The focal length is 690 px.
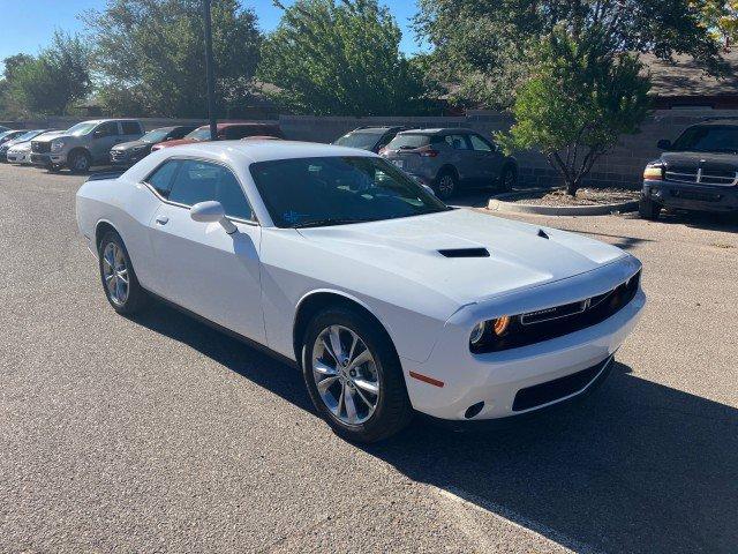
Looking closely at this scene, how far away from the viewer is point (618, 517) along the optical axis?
123 inches

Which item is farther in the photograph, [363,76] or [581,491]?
[363,76]

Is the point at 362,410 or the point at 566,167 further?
the point at 566,167

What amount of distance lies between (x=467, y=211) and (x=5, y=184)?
19.0 meters

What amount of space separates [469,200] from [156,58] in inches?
913

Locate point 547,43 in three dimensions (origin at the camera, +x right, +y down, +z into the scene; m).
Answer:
(3.42, -4.49, 13.28)

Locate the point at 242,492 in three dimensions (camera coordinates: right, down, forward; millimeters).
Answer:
(-613, 1044, 3357)

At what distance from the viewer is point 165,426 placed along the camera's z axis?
4.05m

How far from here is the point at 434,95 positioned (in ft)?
79.3

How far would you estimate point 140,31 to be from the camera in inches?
1314

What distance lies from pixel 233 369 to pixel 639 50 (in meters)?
15.1

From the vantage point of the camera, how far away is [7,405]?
4.33 meters

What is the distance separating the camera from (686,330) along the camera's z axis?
224 inches

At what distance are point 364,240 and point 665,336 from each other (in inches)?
117

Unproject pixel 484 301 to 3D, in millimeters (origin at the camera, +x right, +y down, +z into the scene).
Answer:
(537, 115, 3201)

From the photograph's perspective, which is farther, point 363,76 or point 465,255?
point 363,76

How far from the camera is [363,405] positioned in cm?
377

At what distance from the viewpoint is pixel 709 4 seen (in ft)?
60.3

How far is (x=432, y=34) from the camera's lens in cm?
2034

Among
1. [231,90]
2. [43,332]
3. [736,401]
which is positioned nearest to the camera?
[736,401]

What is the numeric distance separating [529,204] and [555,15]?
20.8 ft

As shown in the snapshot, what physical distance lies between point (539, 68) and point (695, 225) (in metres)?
4.50

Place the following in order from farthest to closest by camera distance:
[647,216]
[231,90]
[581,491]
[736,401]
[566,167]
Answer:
[231,90], [566,167], [647,216], [736,401], [581,491]
